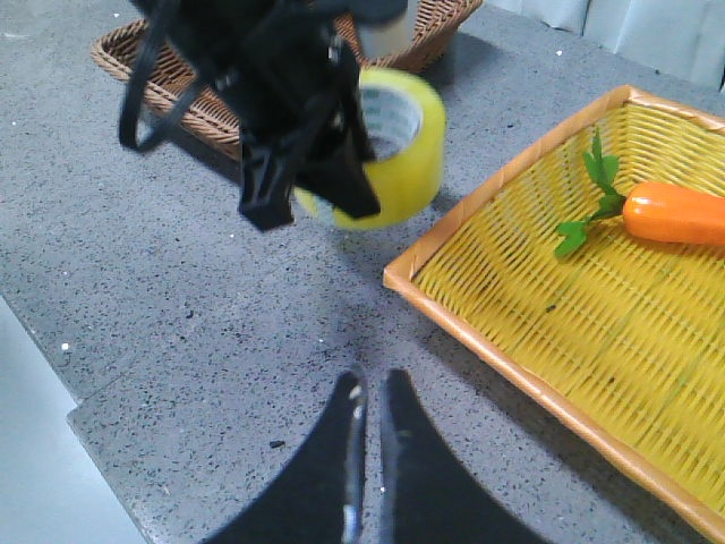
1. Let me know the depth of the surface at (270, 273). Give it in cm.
Close to 42 cm.
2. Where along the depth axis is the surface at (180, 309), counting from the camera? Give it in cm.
Roughly 40 cm.
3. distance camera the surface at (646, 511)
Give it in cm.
Around 30 cm.
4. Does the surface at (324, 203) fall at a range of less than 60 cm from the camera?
Yes
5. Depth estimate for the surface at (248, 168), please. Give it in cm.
28 cm, roughly.
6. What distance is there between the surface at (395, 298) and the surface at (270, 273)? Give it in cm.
It comes to 10 cm.
